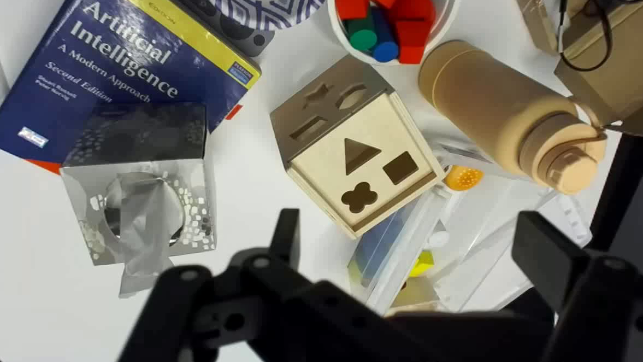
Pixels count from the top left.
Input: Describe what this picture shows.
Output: A black gripper reaches over a cluttered white table holding various everyday items and toys.
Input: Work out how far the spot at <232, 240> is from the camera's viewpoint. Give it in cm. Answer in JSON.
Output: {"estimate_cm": 64.6}
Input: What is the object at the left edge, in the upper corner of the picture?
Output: A textbook on artificial intelligence
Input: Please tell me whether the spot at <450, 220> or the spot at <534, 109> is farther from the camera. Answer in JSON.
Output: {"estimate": "spot at <450, 220>"}
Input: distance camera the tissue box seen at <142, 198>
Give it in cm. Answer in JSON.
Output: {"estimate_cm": 34.1}
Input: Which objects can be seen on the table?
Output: Textbook, tissue box, shape sorter, bottle, bowl of blocks, clear plastic containers
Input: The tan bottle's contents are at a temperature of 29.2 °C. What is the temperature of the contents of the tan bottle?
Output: The contents of the tan bottle are at 29.2 °C.
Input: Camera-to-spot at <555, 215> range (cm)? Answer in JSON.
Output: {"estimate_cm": 80.6}
